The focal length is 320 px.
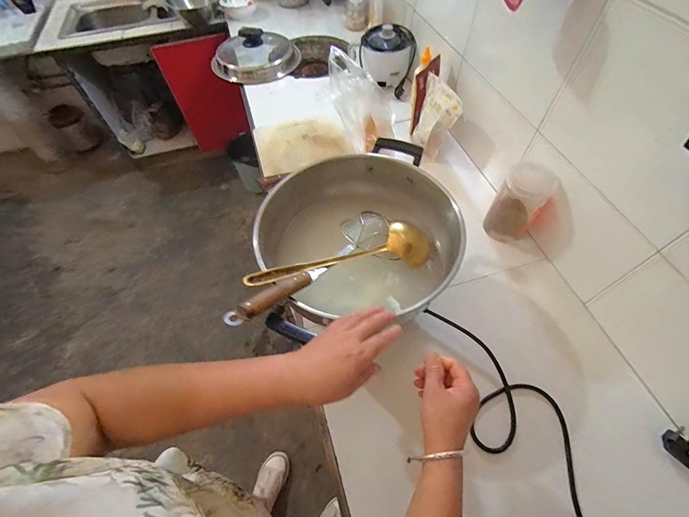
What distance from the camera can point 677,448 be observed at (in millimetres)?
533

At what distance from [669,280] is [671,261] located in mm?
37

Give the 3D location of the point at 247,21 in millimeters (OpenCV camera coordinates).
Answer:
(-473, -1155, 1575)

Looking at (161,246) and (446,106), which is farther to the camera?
(161,246)

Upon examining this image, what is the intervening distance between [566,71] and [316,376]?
684 mm

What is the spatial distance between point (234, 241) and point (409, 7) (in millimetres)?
1278

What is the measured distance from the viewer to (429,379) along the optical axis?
1.303 ft

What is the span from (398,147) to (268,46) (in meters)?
0.99

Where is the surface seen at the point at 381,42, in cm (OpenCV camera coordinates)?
(12.3, -72.6, 108.7)

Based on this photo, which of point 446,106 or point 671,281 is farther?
point 446,106

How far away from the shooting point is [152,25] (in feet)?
4.87

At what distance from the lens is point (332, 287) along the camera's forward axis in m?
0.62

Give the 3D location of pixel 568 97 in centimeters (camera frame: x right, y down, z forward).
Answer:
(42.1, -30.2, 60.6)

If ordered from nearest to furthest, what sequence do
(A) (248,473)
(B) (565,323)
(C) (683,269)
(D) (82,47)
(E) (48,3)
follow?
(C) (683,269)
(B) (565,323)
(A) (248,473)
(D) (82,47)
(E) (48,3)

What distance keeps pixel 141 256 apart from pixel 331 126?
1.34 metres

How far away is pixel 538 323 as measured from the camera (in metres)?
0.76

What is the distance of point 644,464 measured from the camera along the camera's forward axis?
0.59 m

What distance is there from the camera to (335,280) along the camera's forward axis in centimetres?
61.4

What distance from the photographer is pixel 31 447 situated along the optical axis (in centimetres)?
24.5

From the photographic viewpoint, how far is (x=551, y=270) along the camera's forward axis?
0.75 m

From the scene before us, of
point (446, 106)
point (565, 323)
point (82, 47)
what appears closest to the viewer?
point (565, 323)

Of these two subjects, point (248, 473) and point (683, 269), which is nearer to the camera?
point (683, 269)

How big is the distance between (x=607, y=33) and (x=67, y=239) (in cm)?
238.3
